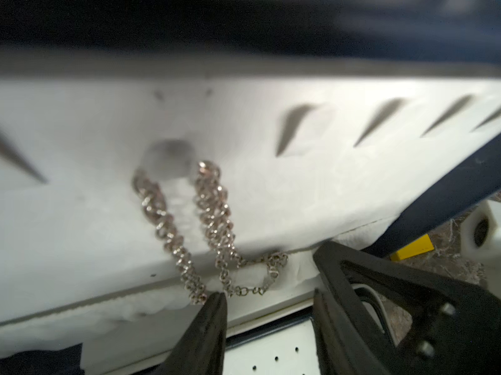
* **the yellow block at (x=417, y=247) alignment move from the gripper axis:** Right 188 mm and down 103 mm.
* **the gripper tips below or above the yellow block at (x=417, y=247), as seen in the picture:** Below.
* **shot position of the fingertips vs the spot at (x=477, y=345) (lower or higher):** Higher.
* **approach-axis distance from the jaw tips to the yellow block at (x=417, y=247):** 141 mm.
